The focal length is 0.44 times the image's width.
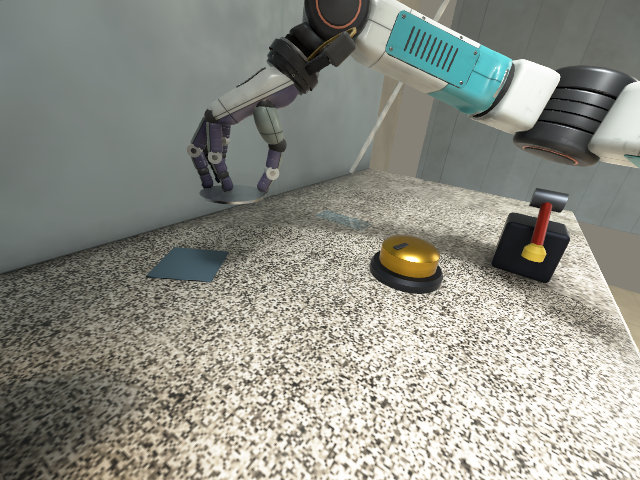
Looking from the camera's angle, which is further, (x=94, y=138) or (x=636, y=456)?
(x=94, y=138)

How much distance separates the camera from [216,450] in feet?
0.729

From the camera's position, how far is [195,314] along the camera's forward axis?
353mm

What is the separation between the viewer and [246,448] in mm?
225

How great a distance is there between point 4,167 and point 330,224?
500 millimetres

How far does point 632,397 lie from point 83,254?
2.312 ft

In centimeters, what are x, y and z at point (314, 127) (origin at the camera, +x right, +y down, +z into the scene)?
(-1.6, -32.1, 84.7)

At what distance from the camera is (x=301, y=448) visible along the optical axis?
22.9cm

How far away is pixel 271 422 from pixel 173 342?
0.138m

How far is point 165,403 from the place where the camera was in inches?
9.89

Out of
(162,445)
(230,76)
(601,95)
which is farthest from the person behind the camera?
(230,76)

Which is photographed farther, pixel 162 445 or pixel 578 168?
pixel 578 168

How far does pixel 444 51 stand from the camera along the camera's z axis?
332mm

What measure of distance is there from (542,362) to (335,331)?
236 millimetres

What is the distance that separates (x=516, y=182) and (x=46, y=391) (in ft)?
16.750

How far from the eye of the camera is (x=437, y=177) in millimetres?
4806

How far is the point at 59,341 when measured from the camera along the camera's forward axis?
298mm

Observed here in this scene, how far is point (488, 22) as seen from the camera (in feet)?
12.704

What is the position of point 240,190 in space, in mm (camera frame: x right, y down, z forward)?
(-104, -65, 388)

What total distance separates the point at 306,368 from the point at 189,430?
11.2cm

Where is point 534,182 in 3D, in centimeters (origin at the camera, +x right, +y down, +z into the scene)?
(298.2, -79.9, 412.8)

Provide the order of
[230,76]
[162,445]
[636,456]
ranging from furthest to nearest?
[230,76]
[636,456]
[162,445]
